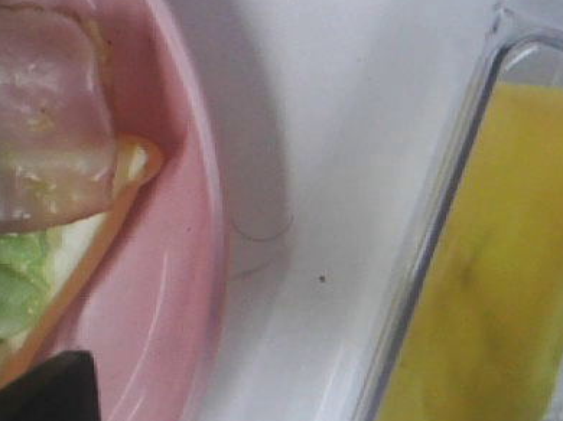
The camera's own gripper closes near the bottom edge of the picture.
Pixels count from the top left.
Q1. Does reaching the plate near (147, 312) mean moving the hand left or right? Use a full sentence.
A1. In this image, the plate near (147, 312) sits on the gripper's left.

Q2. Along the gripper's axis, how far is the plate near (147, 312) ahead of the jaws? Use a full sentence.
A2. The approach depth from the fingertips to the plate near (147, 312) is about 0.05 m.

